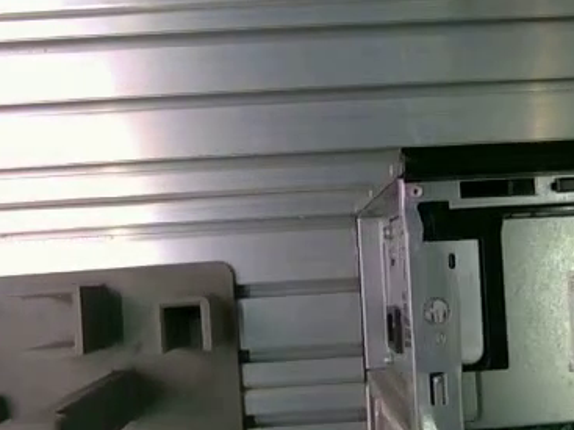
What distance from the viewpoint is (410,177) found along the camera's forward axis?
0.703ft

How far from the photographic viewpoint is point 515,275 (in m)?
0.22

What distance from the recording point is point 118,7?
1.303 feet

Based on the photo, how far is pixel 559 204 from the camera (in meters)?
0.22

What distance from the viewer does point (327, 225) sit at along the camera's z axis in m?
0.38

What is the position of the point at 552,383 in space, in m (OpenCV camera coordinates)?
(0.097, 0.061, 0.218)

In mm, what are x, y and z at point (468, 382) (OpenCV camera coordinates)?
(65, 60, 217)

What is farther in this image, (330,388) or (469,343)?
(330,388)

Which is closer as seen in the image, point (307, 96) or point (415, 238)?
point (415, 238)

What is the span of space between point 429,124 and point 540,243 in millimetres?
177

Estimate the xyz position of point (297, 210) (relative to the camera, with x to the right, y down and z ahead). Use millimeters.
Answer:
(7, -2, 383)

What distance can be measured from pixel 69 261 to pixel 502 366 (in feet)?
0.89

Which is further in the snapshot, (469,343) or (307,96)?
(307,96)

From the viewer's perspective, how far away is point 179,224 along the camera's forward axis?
38.3 centimetres

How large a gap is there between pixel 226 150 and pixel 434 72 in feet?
0.45

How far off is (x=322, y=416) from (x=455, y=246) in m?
0.20

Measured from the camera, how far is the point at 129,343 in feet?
1.22

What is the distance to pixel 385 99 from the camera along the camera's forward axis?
1.275ft

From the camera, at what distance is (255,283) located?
0.38 m

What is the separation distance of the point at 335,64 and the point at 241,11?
0.07m

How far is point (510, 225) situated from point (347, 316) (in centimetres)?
17.1
